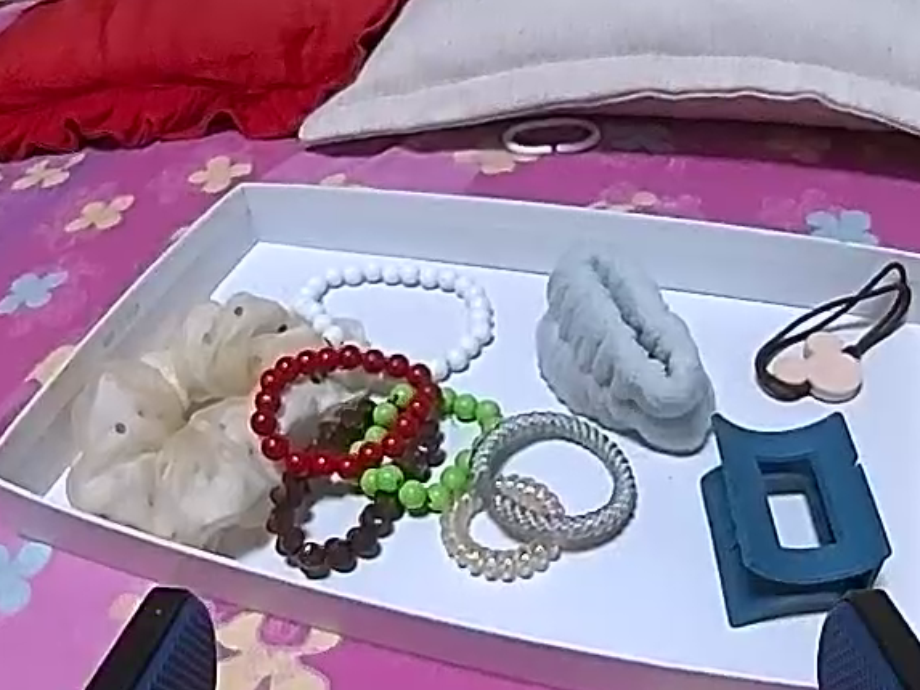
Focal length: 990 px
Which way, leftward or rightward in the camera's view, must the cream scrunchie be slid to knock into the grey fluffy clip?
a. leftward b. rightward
b
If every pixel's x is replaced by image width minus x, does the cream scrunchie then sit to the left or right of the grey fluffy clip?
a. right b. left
a
